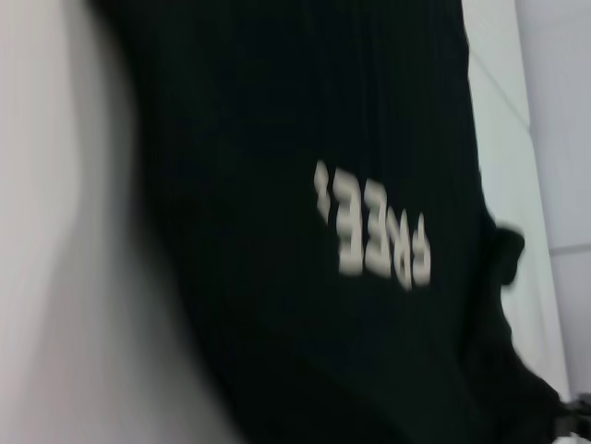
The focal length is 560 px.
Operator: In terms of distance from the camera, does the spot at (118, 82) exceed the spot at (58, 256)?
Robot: Yes
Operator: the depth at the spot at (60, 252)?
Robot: 18.5cm, roughly.
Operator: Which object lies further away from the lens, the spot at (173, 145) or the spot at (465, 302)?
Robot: The spot at (465, 302) is more distant.
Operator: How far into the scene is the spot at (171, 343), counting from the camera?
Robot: Maybe 21.6cm.
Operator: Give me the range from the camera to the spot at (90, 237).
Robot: It's roughly 19.5cm from the lens.
